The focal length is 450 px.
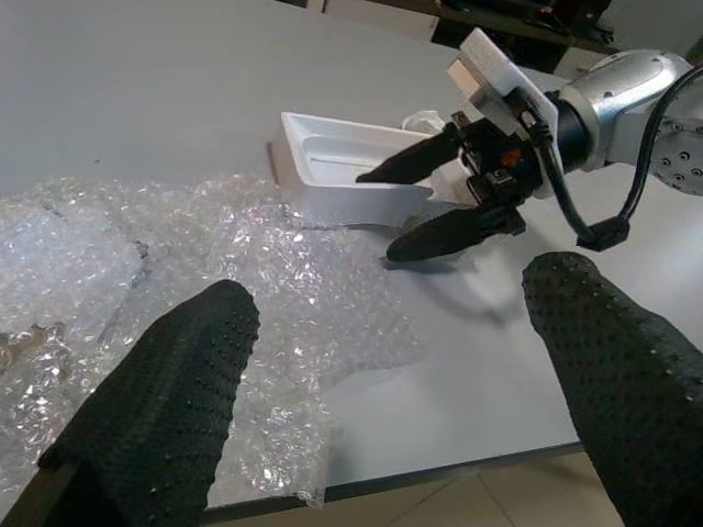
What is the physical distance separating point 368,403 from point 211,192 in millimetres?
153

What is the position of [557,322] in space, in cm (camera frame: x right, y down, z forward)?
(4.1, 1.2, 8.9)

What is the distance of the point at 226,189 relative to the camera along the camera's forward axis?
27.3 centimetres

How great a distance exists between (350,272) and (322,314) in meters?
0.040

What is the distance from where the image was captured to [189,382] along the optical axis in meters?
0.068

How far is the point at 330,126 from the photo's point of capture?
33.3 cm

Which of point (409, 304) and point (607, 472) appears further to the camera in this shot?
point (409, 304)

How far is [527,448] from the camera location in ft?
0.697

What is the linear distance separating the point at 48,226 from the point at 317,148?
200mm

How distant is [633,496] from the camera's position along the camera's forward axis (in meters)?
0.066

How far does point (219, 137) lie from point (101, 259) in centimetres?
16.8

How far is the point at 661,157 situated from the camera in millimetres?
260

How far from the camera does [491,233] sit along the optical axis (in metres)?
0.264

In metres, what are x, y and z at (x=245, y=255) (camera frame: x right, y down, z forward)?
(-0.055, -0.005, 0.229)

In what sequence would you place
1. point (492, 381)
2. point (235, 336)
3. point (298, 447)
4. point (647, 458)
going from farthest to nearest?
point (492, 381)
point (298, 447)
point (235, 336)
point (647, 458)

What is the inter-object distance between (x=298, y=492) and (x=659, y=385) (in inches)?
5.42

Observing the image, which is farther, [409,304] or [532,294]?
[409,304]

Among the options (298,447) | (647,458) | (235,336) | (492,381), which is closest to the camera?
(647,458)

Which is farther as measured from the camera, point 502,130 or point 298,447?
point 502,130

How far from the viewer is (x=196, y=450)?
0.069m

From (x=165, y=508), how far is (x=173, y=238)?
6.96 inches

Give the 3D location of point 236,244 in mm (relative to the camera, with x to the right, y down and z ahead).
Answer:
(-60, -10, 233)

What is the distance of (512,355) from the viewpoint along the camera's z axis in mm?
254
